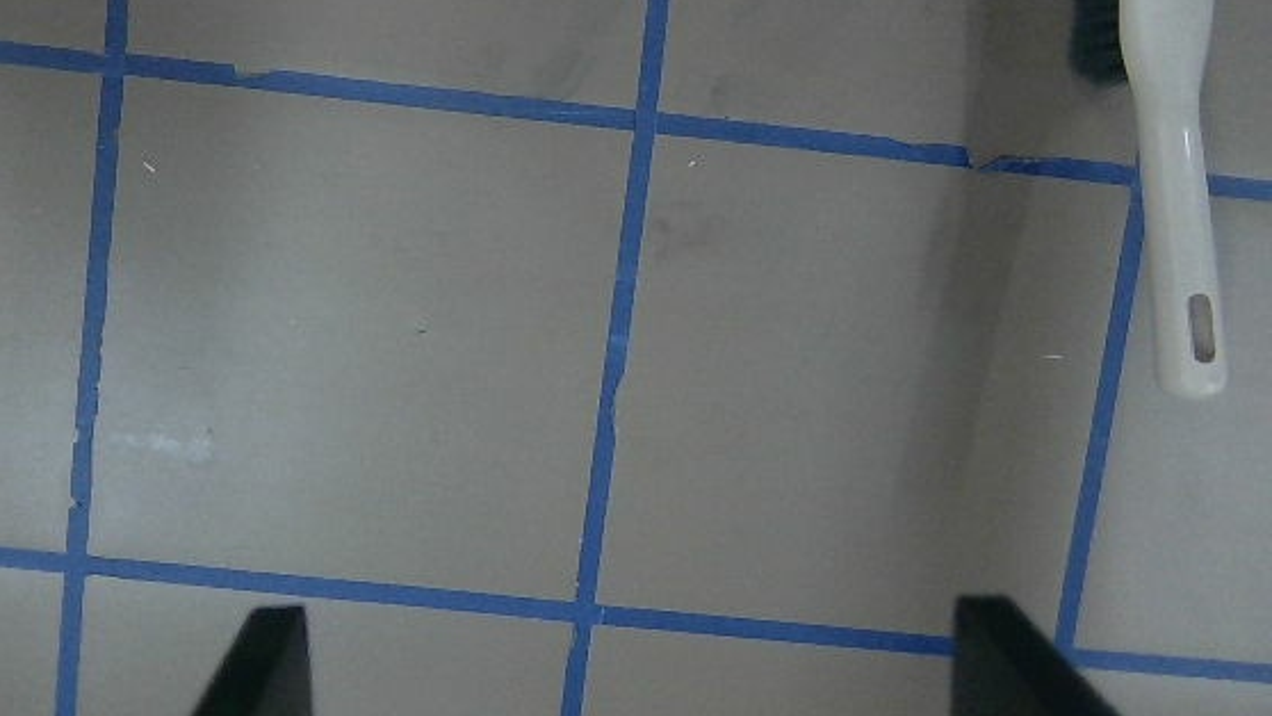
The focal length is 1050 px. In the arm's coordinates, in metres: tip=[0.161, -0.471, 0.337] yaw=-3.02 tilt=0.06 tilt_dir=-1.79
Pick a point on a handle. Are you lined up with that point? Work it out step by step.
Handle: pixel (1172, 160)
Spot straight below the gripper: (562, 336)
Error right in the image ≈ 0.254 m
Error up in the image ≈ 0.078 m
Image right, in the arm's axes = (cos(yaw), sin(yaw)) = (cos(-3.02), sin(-3.02)) = (-0.993, -0.121)
Image up, in the arm's axes = (-sin(yaw), cos(yaw)) = (0.121, -0.993)
Move = error right * image right + error up * image up = 0.254 * (-0.993, -0.121) + 0.078 * (0.121, -0.993) = (-0.243, -0.108) m
New position = tip + move = (0.161, -0.471) + (-0.243, -0.108) = (-0.082, -0.579) m
Length of the move = sqrt((-0.243)^2 + (-0.108)^2) = 0.266 m
Lined up (within 0.02 m)? 0.266 >= 0.02, so no
